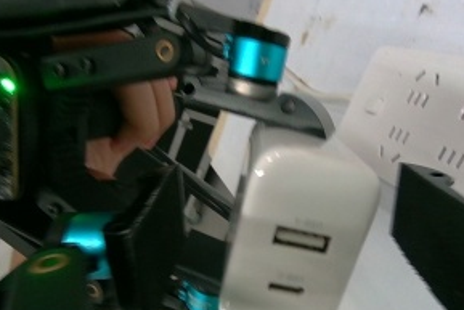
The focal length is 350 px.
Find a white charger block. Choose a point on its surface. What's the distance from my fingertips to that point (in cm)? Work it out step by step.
Where the fingertips would meet: at (282, 209), depth: about 11.2 cm
White charger block: at (309, 203), depth: about 6.0 cm
Ahead = object depth - fingertip depth = 6.0 - 11.2 = -5.2 cm
Right of the fingertips: about 0.0 cm
Down from the fingertips: about -0.4 cm
Distance = sqrt(ahead^2 + right^2 + down^2) = sqrt((-5.2)^2 + 0.0^2 + (-0.4)^2) = 5.2 cm
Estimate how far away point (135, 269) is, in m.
0.08
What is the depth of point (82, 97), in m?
0.11
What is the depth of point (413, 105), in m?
0.22
